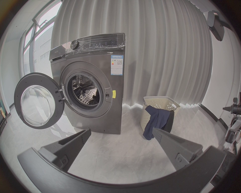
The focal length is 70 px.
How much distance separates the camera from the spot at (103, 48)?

29.0cm

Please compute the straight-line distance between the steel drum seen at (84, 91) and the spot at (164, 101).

103.0cm

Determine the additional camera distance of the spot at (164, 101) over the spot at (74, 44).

47.0cm

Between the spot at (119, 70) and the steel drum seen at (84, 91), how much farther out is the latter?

41.2cm

